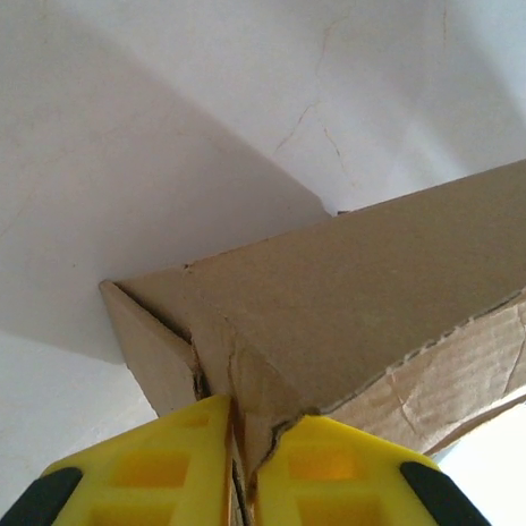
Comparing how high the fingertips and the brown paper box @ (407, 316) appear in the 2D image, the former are lower.
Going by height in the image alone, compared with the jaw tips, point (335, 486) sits lower.
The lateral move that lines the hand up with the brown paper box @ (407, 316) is 0.03 metres to the right.
